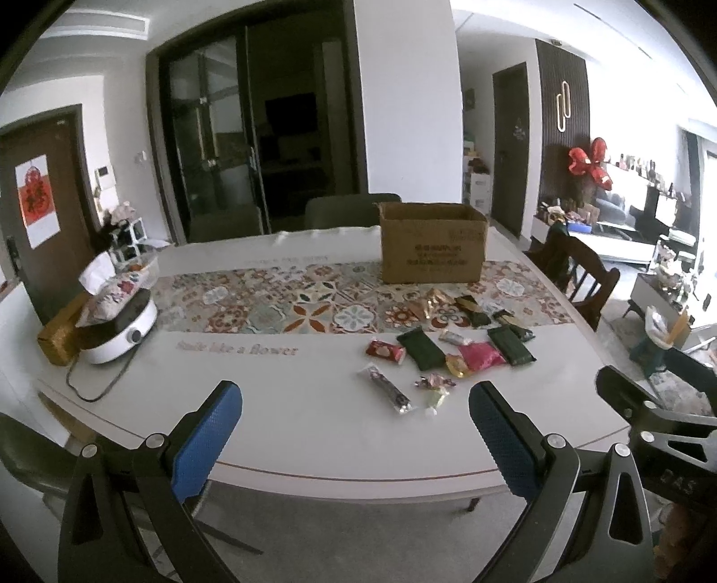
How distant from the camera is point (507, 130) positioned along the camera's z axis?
2493 millimetres

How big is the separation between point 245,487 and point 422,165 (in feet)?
5.600

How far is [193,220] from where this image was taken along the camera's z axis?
1017mm

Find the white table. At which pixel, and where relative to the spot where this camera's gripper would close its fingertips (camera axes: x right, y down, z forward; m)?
(291, 417), offset (-0.086, 0.118, 0.216)

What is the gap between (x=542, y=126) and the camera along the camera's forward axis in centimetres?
174.0

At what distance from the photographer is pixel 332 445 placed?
30.9cm

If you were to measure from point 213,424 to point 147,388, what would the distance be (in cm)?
46.0

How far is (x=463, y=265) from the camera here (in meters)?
0.572

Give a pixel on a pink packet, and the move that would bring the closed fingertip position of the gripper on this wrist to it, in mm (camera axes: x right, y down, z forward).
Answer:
(481, 355), offset (190, 42, 251)

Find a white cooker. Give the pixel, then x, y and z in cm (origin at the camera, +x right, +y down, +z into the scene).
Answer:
(120, 330), at (-50.8, 5.4, 43.2)

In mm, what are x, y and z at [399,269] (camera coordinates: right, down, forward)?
(96, -78, 593)

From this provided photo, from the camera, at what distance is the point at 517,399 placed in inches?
13.00

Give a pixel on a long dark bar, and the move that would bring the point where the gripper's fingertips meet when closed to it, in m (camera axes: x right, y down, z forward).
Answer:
(389, 393), offset (0.046, 0.085, 0.227)

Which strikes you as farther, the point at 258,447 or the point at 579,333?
the point at 579,333

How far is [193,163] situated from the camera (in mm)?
1587

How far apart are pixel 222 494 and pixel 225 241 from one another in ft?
3.361

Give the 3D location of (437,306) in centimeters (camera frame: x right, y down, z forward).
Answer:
(15.4, 0.4, 50.2)

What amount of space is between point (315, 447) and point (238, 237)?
0.939 metres

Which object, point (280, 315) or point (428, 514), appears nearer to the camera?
point (280, 315)

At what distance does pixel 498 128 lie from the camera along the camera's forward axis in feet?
8.836

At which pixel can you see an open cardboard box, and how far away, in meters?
(433, 242), 0.548 meters

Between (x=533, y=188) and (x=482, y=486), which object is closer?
(x=482, y=486)
